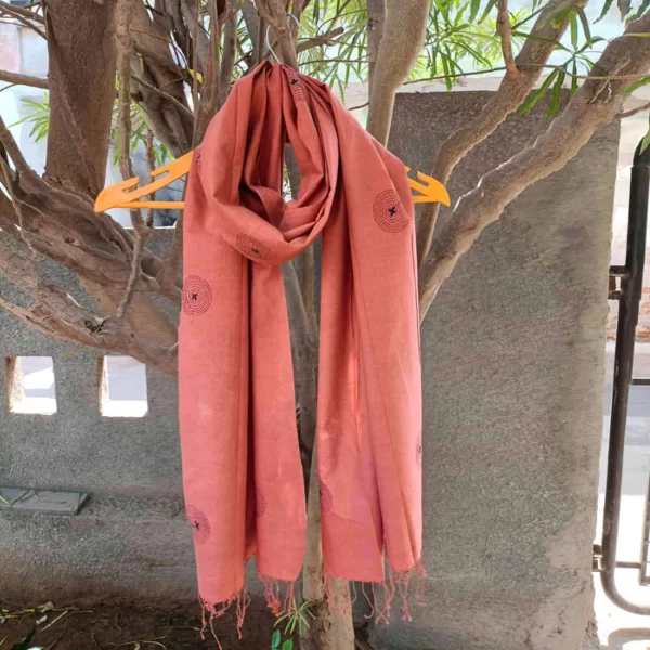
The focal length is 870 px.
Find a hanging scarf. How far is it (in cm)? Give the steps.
Pixel: (261, 353)
Edge pixels: (287, 67), (291, 583)
Size in the image = sqrt((291 - 287)^2 + (583 - 67)^2) = 516 px
Real size: about 61.2 cm
Depth = focal length * real size / size in the image = 870 * 61.2 / 516 = 103.2 cm
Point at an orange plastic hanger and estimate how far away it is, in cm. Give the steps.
Pixel: (183, 165)
Edge pixels: (102, 191), (446, 191)
Size in the image = 446 - 102 = 344 px
Real size: about 41.3 cm
Depth = focal length * real size / size in the image = 870 * 41.3 / 344 = 104.5 cm
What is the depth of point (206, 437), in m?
1.038
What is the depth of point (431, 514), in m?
1.528
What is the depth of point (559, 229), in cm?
140.0
